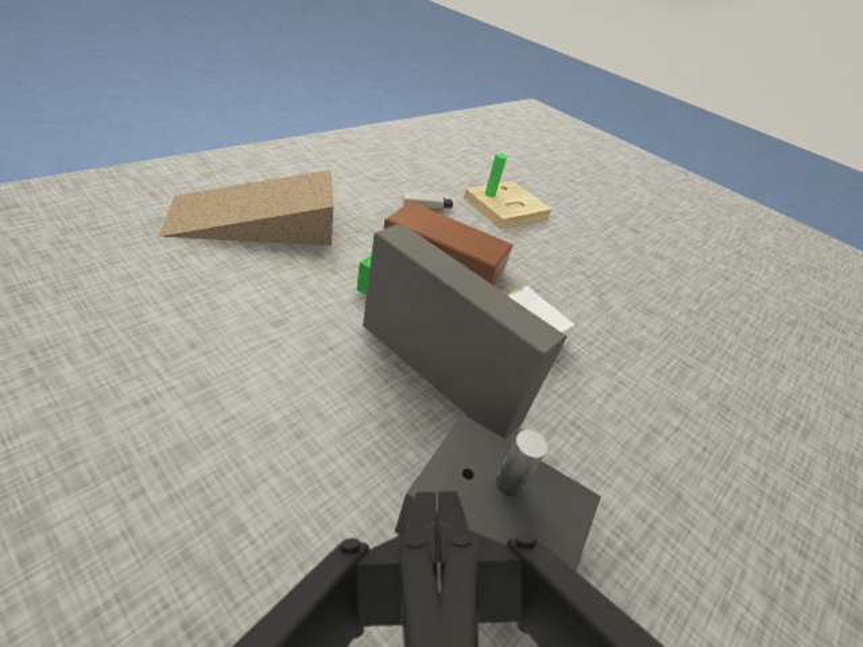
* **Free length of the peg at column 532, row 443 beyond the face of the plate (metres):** 0.03 m
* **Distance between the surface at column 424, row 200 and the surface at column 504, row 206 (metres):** 0.09 m
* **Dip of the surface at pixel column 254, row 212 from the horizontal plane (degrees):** 15°
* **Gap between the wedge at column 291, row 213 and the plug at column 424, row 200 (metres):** 0.07 m
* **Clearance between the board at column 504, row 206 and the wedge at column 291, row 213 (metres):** 0.15 m
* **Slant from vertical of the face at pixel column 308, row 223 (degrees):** 0°
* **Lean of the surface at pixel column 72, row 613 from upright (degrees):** 90°
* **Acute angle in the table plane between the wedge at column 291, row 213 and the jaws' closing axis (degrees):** 9°
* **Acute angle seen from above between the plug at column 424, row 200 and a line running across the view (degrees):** 9°
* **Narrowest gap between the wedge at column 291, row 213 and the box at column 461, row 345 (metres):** 0.09 m
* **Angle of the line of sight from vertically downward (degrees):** 49°
